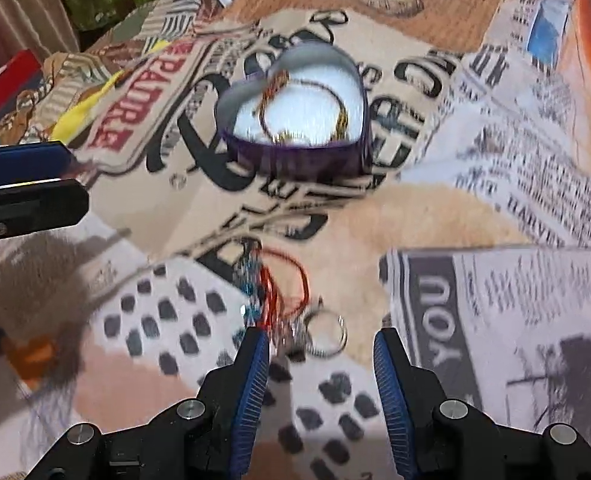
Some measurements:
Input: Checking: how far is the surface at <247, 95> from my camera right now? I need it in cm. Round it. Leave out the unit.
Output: 24
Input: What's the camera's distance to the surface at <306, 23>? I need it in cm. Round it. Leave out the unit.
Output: 36
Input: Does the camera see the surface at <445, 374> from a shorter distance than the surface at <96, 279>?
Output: yes
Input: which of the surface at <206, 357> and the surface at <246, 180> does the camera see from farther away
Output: surface at <246, 180>
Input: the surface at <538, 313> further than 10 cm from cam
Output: yes
